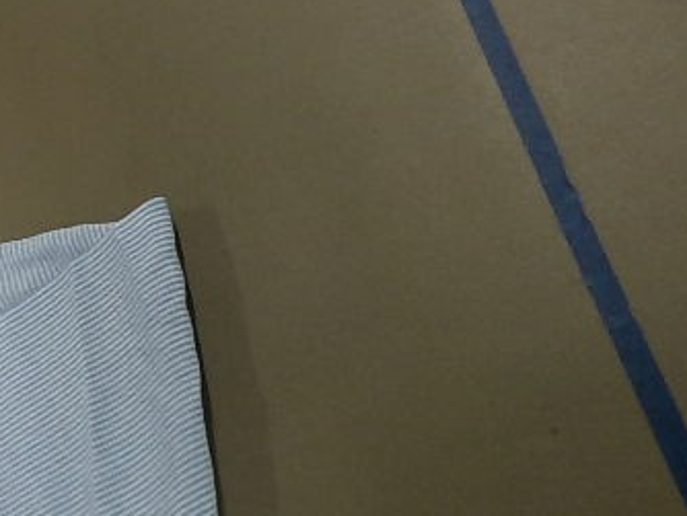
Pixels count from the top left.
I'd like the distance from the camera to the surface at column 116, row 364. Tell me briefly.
Maybe 36.2 centimetres.
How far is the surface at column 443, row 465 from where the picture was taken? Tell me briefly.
32.4 centimetres from the camera.
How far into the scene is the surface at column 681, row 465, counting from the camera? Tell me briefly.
30.5 centimetres.
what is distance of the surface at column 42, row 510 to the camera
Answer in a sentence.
Its depth is about 35.4 centimetres.
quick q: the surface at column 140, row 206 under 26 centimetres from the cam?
Nope.
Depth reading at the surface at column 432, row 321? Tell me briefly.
Estimated at 33.9 centimetres.
